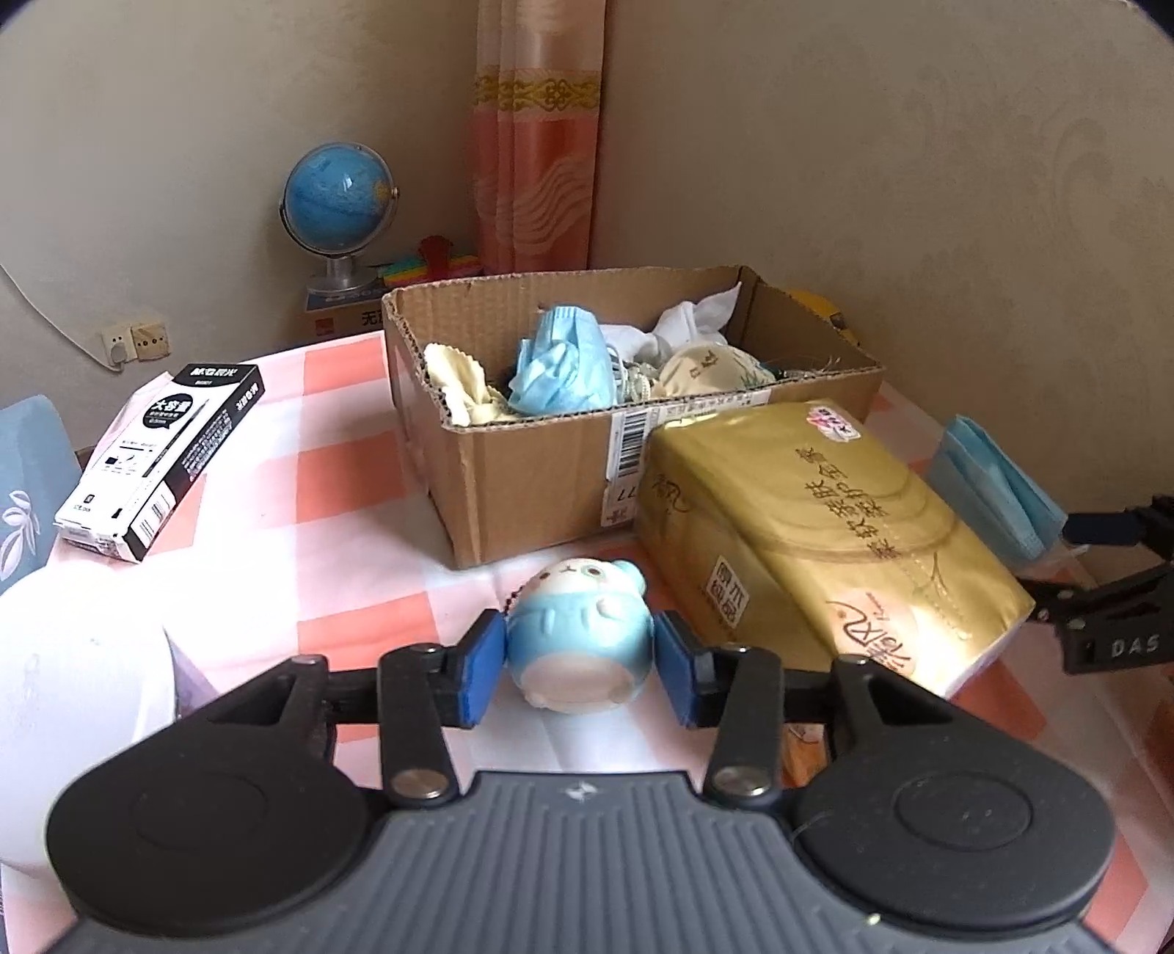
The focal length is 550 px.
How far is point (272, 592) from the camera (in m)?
0.201
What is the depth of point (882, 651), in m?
0.127
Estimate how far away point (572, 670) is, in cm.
12.6
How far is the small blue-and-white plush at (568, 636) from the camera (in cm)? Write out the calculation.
True size ≈ 3.6 cm
Opposite edges: (507, 636), (651, 636)
Size in pixels = 651 - 507 = 144 px
Depth = focal length · true size / size in pixels = 550 · 3.6 / 144 = 13.8 cm
